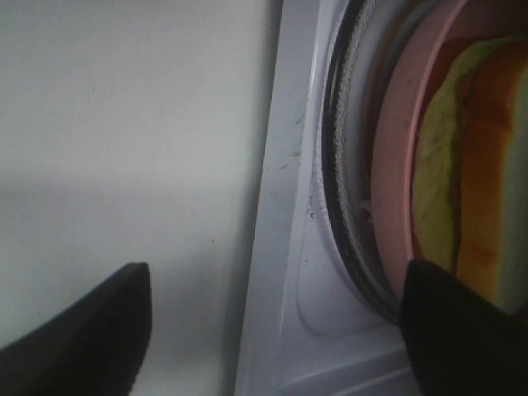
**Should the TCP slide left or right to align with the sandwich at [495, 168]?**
right

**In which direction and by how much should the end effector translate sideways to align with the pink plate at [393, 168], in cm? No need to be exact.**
5 right

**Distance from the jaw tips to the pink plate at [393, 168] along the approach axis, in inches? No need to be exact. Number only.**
3

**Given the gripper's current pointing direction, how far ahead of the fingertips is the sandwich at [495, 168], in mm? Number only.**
89

